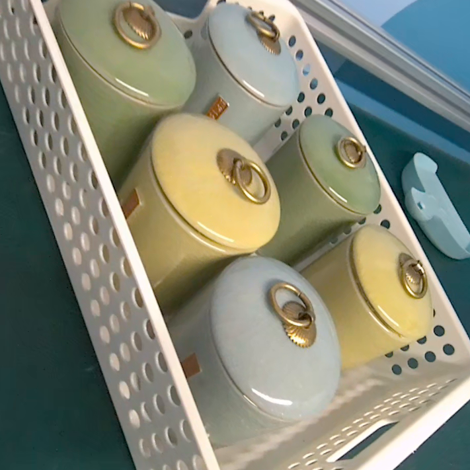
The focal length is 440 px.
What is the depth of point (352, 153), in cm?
29.5
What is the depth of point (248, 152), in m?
0.23
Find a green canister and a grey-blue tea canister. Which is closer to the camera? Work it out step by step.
Green canister: at (128, 56), depth ≈ 21.8 cm
Grey-blue tea canister: at (251, 332), depth ≈ 19.6 cm
Compare the depths: 19.6 < 21.8
Closer to the camera: grey-blue tea canister
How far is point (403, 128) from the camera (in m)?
0.62
